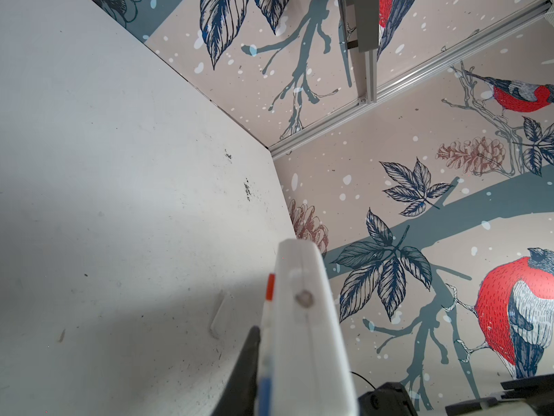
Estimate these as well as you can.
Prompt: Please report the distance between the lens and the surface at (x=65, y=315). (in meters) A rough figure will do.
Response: 0.20

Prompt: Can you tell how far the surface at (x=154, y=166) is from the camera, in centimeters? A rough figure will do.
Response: 34

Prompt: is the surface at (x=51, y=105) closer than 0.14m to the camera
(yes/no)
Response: no

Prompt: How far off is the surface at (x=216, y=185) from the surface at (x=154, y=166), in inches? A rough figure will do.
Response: 6

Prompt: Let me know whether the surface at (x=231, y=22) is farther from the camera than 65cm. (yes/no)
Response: no

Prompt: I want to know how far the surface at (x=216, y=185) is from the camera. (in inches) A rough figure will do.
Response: 19

